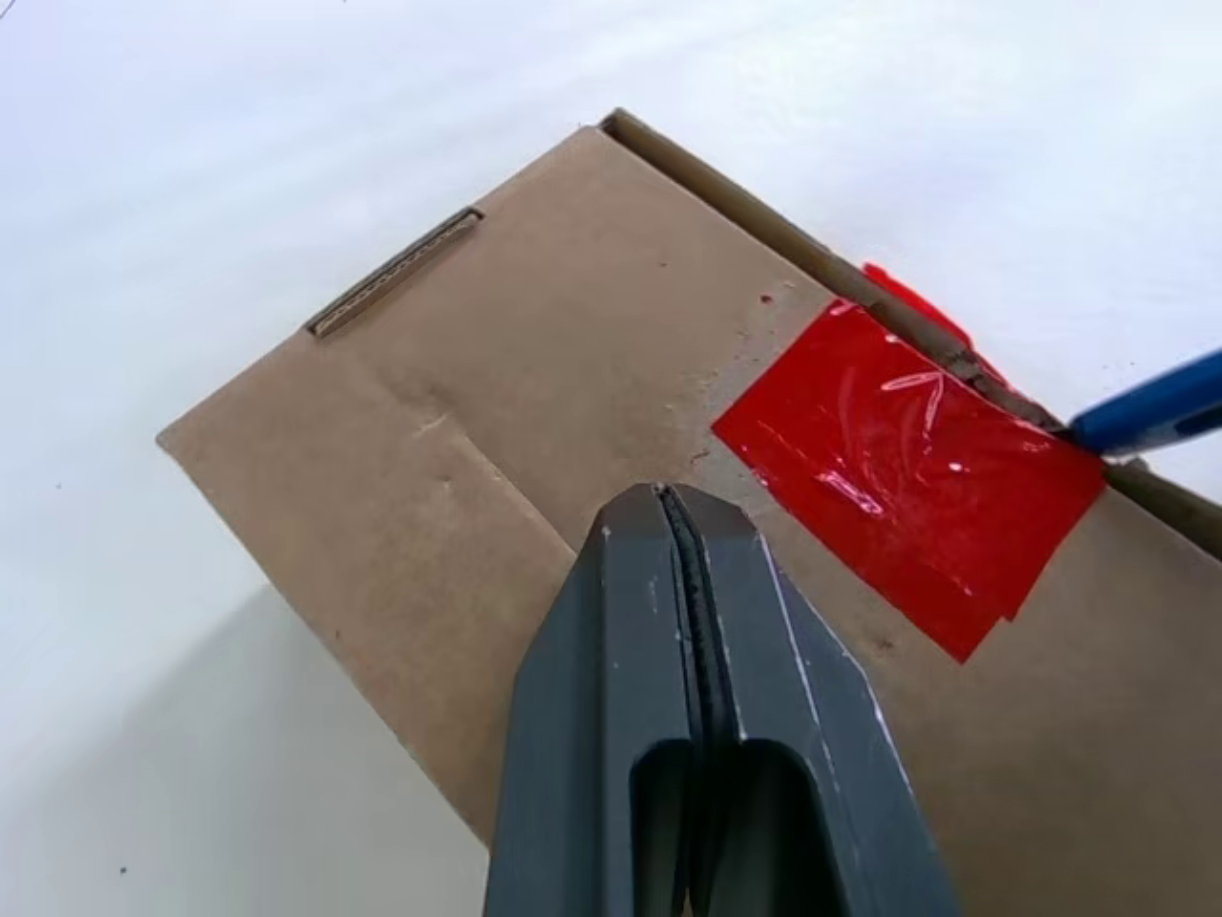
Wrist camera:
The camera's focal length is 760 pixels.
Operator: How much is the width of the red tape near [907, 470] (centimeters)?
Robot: about 5 centimeters
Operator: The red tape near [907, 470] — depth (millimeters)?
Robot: about 109 millimeters
